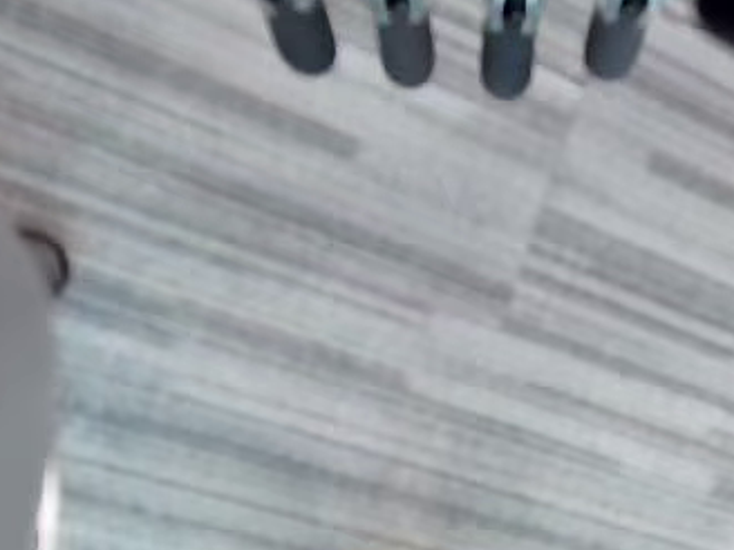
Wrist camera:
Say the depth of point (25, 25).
It's roughly 609 mm from the lens.
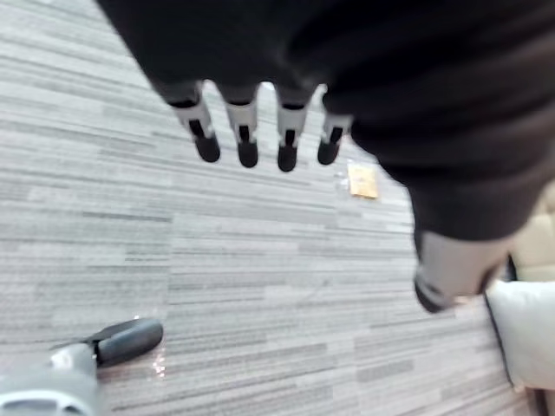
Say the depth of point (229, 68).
It's roughly 68 mm from the lens.
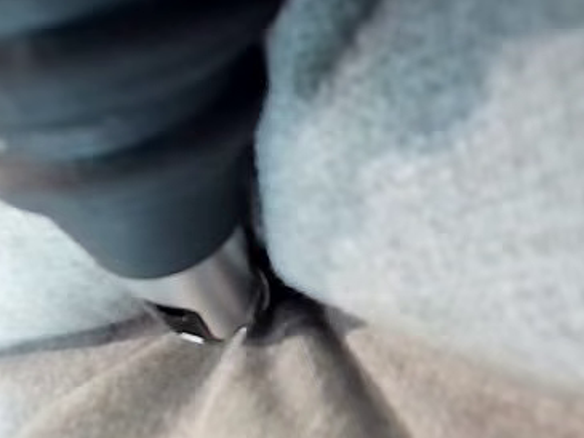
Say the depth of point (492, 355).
It's roughly 63 mm from the lens.
